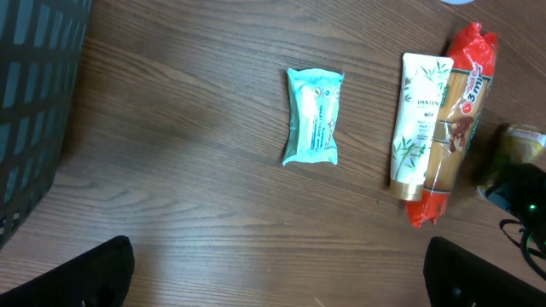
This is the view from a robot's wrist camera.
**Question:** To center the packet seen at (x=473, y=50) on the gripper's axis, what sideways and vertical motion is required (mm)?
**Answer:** Go 278 millimetres right and 34 millimetres up.

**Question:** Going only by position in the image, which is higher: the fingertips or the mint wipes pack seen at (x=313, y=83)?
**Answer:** In the image, the mint wipes pack seen at (x=313, y=83) appears higher than the fingertips.

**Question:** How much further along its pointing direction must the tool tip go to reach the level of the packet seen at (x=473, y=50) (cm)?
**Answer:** 33.7 centimetres along the approach axis.

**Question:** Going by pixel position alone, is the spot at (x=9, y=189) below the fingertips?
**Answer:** No.

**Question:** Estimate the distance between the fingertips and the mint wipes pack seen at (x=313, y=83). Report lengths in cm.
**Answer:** It measures 28.9 centimetres.

